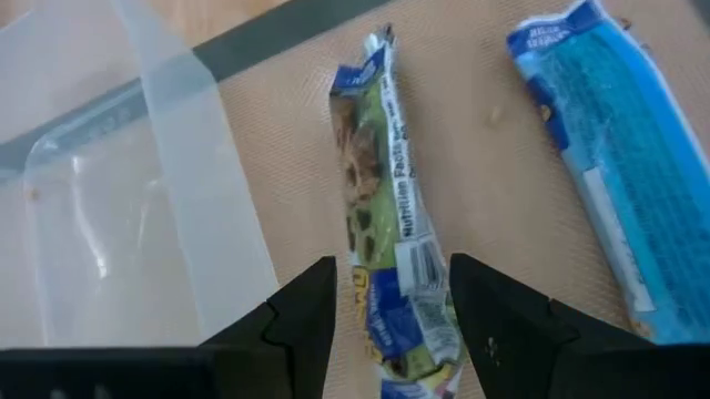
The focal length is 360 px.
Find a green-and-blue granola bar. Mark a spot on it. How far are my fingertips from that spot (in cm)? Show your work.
Where the fingertips would meet: pixel (391, 265), depth ~ 11.0 cm
Green-and-blue granola bar: pixel (387, 211), depth ~ 11.9 cm
Ahead = object depth - fingertip depth = 11.9 - 11.0 = 0.9 cm
Right of the fingertips ~ 0.0 cm
Down from the fingertips ~ -1.6 cm
Straight-line distance = sqrt(ahead**2 + right**2 + down**2) = sqrt(0.9**2 + 0.0**2 + (-1.6)**2) = 1.8 cm
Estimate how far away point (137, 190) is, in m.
0.179
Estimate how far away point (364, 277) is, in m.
0.120
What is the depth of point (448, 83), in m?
0.148
